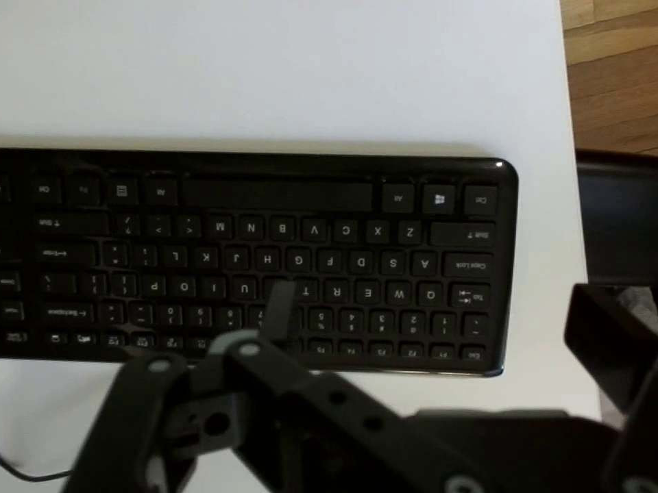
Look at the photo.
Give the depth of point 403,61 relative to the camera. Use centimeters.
Seen from the camera, point 403,61 lies at a depth of 28.9 centimetres.
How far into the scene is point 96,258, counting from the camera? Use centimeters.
The camera depth at point 96,258 is 31.3 centimetres.
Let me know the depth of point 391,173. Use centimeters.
Seen from the camera, point 391,173 lies at a depth of 29.3 centimetres.
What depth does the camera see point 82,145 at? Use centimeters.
Point 82,145 appears at a camera distance of 31.4 centimetres.
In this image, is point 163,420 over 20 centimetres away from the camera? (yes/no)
no
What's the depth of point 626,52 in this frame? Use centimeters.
Point 626,52 sits 91.4 centimetres from the camera.
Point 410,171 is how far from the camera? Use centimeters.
Point 410,171 sits 29.2 centimetres from the camera.
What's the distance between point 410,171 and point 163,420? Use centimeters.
In the real scene, point 410,171 and point 163,420 are separated by 22.6 centimetres, point to point.
